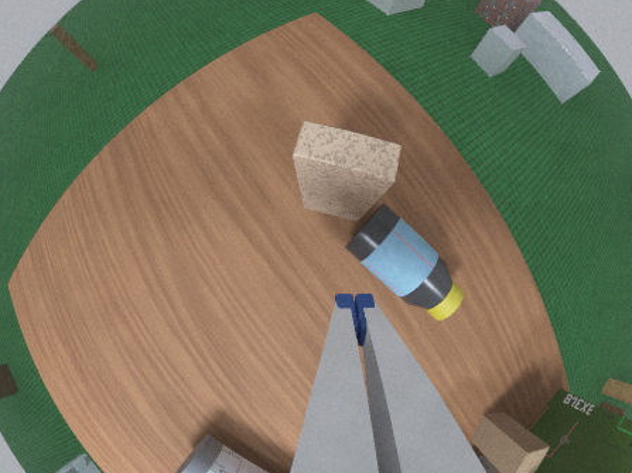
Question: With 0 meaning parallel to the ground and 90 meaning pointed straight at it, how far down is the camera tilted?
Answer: about 84°

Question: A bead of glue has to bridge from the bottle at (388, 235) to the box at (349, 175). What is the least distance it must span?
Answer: about 0.5 centimetres

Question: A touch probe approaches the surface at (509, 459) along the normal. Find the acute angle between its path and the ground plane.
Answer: about 0°

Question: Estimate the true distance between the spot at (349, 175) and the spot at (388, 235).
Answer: about 6.3 centimetres

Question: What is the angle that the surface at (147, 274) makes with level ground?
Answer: about 0°

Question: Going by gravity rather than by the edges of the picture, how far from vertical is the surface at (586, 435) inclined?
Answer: about 0°

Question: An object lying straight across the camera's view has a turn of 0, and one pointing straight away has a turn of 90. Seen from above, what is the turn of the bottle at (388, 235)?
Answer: about 42°

